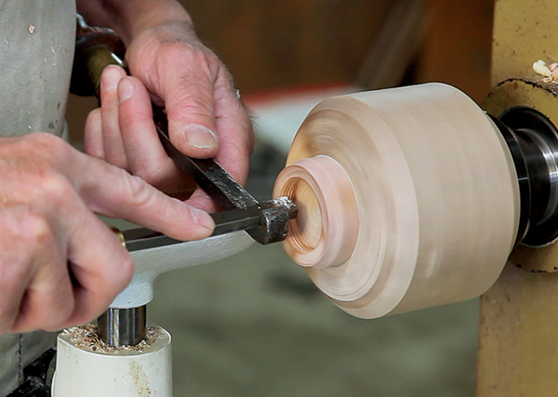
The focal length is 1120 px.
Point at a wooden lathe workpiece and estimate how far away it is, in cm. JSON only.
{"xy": [400, 199], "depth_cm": 65.8}
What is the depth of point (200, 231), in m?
0.62
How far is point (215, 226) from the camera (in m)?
0.64
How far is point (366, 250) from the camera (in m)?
0.69
